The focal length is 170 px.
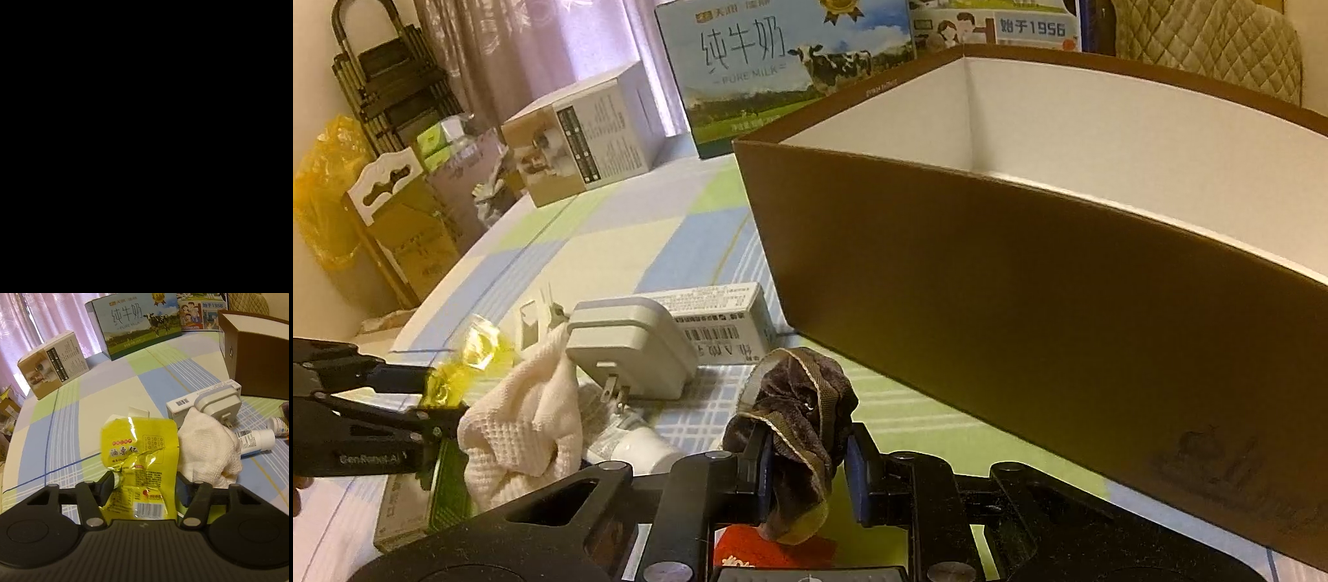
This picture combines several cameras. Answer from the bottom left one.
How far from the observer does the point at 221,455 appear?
134 millimetres

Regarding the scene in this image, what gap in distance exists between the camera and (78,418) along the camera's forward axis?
30.9 cm

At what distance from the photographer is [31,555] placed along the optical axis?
3.4 cm

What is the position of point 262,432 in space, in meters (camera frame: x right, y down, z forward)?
(0.149, -0.006, 0.172)

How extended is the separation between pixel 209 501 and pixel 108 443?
0.356ft

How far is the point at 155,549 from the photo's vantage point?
4.7 cm

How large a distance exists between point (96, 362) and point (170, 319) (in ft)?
0.937

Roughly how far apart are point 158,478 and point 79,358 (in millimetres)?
420

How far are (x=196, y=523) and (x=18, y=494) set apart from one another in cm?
29.9

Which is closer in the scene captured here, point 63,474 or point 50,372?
point 63,474

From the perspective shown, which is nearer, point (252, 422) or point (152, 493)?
point (152, 493)

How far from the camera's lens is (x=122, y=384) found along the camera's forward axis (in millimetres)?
354

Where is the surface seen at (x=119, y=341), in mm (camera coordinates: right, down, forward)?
(-73, -280, 424)

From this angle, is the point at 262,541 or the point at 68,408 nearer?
the point at 262,541

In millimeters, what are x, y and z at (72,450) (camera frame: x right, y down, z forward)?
(-119, 21, 259)

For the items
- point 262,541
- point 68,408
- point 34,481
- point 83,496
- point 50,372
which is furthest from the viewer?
point 50,372

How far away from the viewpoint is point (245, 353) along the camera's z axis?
0.643ft

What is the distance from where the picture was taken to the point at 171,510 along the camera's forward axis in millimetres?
136

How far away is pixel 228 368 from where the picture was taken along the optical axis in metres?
0.295

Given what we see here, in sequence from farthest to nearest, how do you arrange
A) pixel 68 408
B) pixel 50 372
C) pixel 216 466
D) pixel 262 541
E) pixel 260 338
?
pixel 50 372 → pixel 68 408 → pixel 260 338 → pixel 216 466 → pixel 262 541

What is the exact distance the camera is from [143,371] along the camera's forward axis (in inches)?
14.71

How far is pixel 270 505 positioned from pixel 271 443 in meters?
0.146

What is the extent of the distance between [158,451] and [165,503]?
0.154 ft
